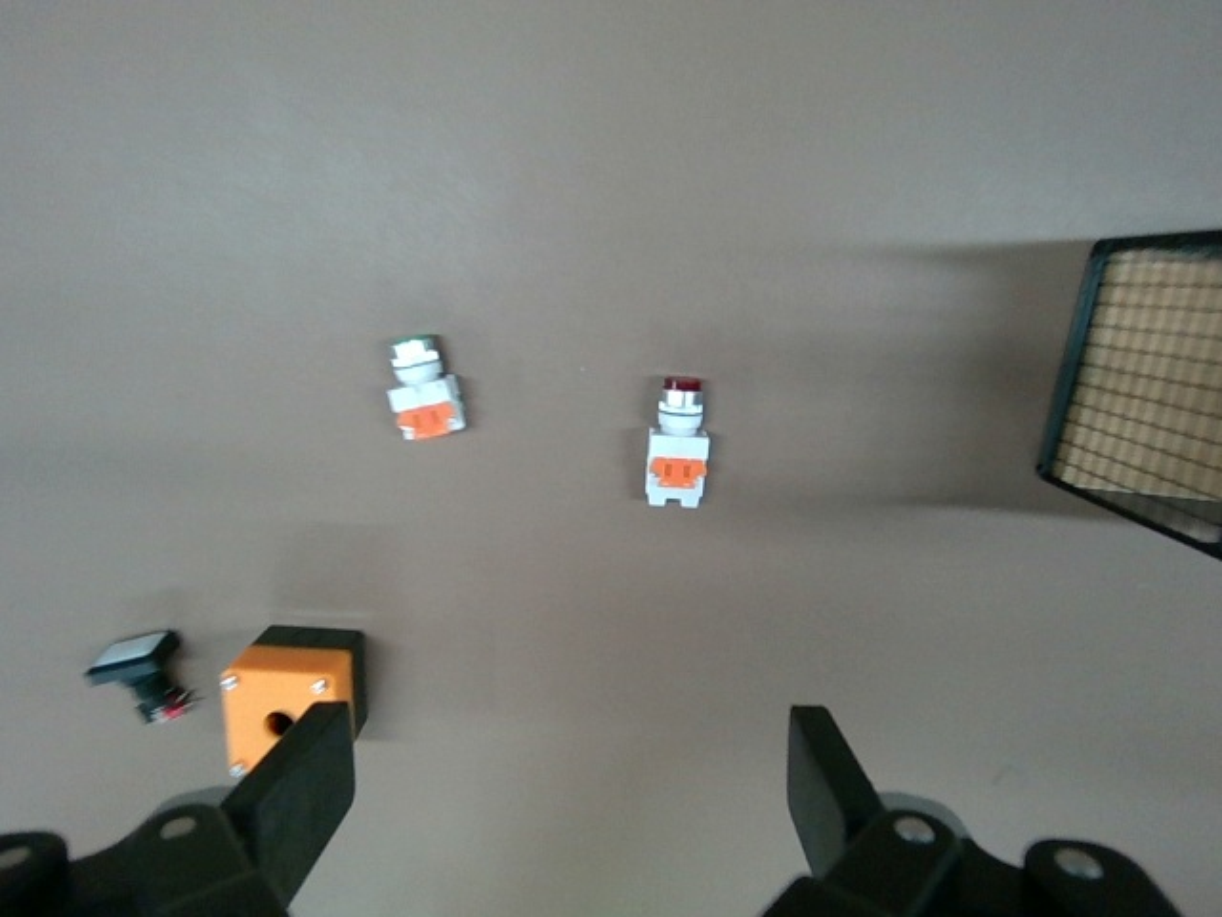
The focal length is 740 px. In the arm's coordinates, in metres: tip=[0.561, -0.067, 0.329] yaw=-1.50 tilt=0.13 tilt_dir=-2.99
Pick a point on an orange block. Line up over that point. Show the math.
Orange block: pixel (676, 472)
Where the gripper would land: (596, 449)
Error right in the image ≈ 0.051 m
Error up in the image ≈ -0.011 m
Image right, in the arm's axes = (cos(yaw), sin(yaw)) = (cos(-1.50), sin(-1.50)) = (0.071, -0.997)
Image up, in the arm's axes = (-sin(yaw), cos(yaw)) = (0.997, 0.071)
Move = error right * image right + error up * image up = 0.051 * (0.071, -0.997) + (-0.011) * (0.997, 0.071) = (-0.007, -0.052) m
New position = tip + move = (0.561, -0.067) + (-0.007, -0.052) = (0.554, -0.119) m
Distance to move = sqrt((-0.007)^2 + (-0.052)^2) = 0.052 m
Lined up to begin with (within 0.02 m)? 0.052 >= 0.02, so no
